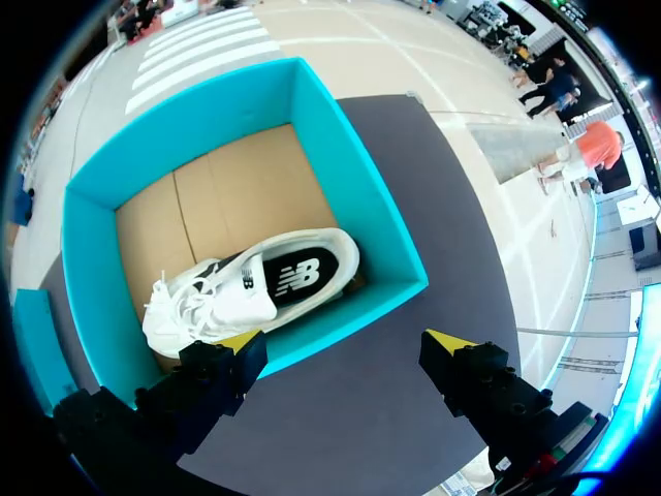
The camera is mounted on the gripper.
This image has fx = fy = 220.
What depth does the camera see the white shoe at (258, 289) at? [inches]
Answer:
6.5
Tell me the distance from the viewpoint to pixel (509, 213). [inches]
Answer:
59.8
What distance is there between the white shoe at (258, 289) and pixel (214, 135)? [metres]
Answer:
0.246
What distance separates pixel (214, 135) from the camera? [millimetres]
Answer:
240
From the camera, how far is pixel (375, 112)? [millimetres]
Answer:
362
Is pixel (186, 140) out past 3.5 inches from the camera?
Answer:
Yes.
